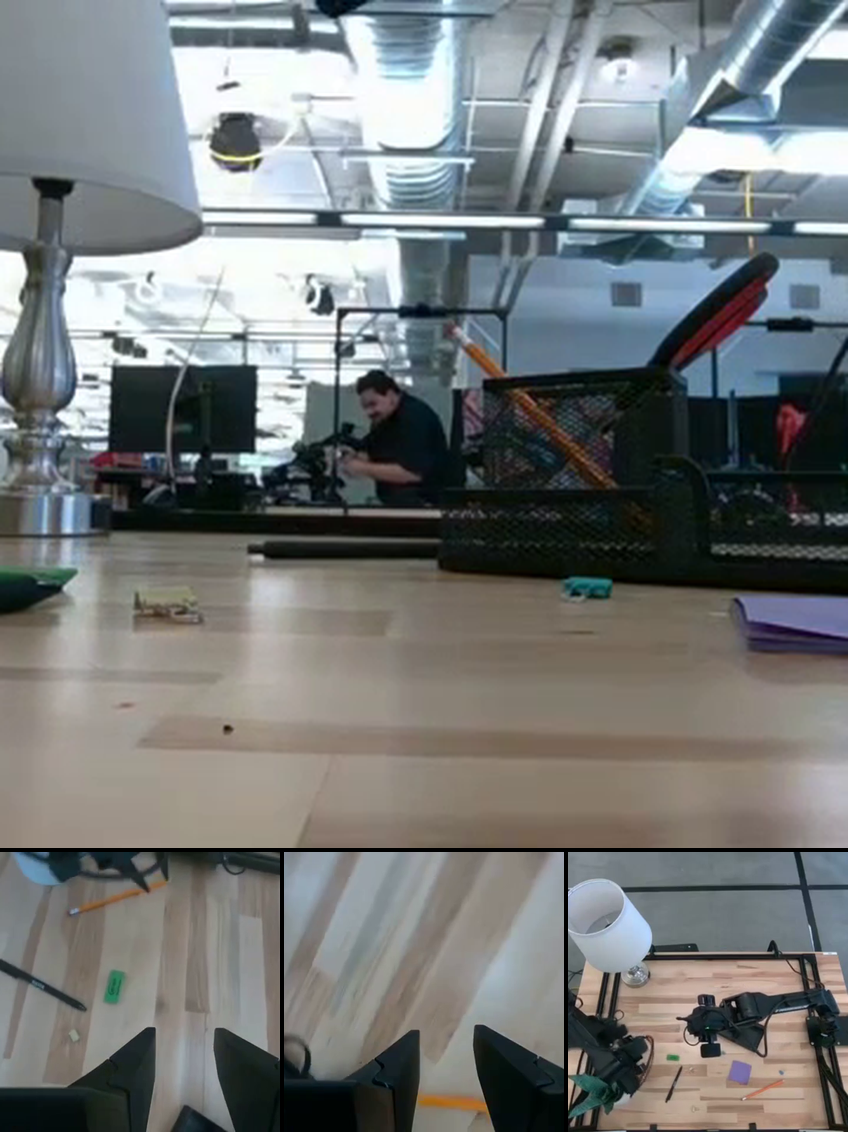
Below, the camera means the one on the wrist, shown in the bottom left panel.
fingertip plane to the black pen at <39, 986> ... 0.229 metres
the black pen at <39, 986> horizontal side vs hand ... Left
